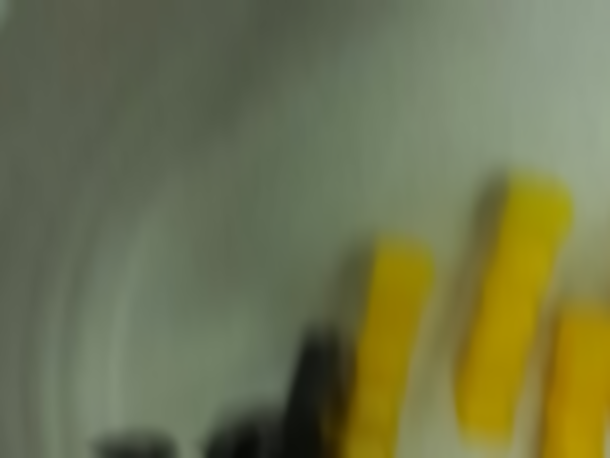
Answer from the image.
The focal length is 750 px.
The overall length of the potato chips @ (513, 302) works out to 2 in.
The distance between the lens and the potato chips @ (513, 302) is 6 in.
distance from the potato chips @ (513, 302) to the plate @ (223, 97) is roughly 3 in
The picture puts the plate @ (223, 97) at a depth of 6 in.
